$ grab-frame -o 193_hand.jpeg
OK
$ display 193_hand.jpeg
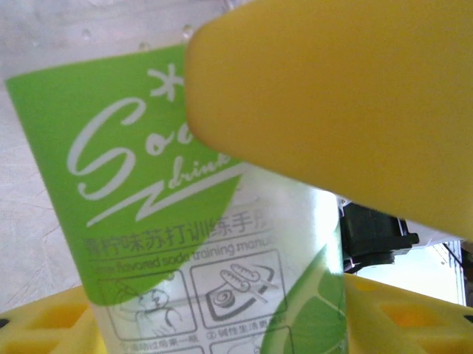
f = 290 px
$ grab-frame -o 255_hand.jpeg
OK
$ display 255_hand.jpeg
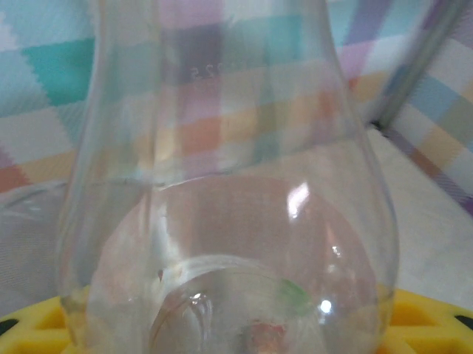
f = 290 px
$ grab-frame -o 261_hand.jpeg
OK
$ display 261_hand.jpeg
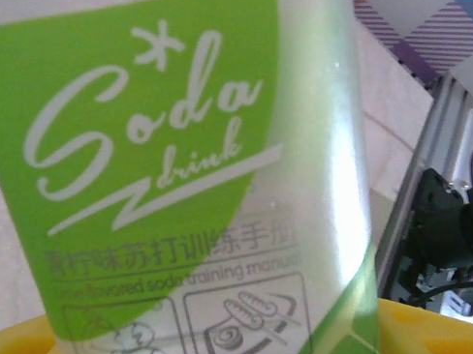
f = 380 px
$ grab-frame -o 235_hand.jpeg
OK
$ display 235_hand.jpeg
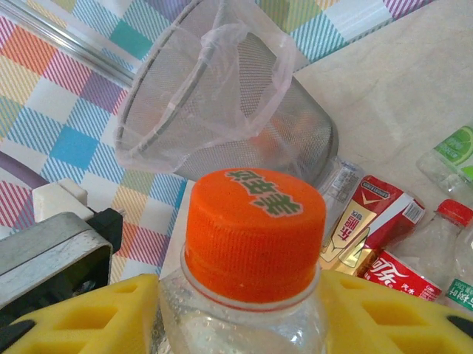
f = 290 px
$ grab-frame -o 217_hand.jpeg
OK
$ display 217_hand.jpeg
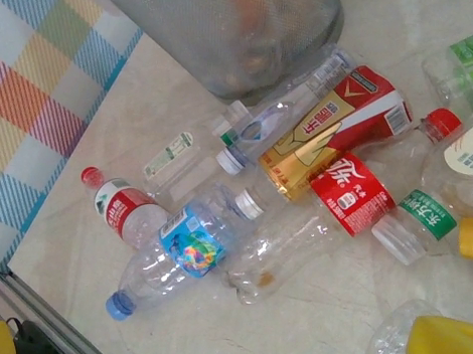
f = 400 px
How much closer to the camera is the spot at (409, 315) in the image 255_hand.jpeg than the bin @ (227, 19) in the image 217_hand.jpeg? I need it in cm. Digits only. 35.2
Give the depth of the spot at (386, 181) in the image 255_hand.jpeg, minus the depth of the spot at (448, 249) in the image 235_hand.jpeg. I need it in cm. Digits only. 41.3
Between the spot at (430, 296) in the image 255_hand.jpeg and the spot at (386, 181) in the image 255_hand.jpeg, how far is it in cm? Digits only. 26.9
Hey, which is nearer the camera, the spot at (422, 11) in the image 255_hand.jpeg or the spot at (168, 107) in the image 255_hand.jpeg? spot at (168, 107) in the image 255_hand.jpeg
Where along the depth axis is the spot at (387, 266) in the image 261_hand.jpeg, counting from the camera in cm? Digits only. 39.9
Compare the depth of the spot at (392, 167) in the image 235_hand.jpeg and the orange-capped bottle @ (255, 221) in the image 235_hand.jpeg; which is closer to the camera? orange-capped bottle @ (255, 221) in the image 235_hand.jpeg
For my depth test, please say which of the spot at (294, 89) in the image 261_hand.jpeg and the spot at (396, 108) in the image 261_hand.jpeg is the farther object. spot at (396, 108) in the image 261_hand.jpeg
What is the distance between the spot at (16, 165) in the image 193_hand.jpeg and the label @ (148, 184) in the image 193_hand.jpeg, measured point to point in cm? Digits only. 27.8
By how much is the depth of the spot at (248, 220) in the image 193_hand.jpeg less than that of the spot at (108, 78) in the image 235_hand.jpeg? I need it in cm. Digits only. 74.3
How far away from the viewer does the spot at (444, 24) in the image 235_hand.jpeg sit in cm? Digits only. 42.2
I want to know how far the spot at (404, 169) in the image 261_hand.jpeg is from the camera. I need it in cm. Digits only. 47.2
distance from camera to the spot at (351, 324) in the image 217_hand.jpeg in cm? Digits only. 33.9
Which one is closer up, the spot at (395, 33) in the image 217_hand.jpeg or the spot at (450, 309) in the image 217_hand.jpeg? spot at (450, 309) in the image 217_hand.jpeg
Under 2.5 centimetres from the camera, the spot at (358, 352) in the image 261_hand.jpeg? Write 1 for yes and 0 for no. 0
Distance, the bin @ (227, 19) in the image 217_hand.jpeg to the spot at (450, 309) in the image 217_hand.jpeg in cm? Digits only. 33.5
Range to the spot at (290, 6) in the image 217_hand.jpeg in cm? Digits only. 43.9
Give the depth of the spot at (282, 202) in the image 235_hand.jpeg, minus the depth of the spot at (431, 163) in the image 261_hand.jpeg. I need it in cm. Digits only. -44.0
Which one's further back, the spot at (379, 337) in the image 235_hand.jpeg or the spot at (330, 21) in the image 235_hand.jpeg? spot at (330, 21) in the image 235_hand.jpeg
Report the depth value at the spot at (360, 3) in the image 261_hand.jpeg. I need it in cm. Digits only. 59.6
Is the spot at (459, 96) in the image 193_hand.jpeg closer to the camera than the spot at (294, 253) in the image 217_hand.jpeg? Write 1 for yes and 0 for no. 1
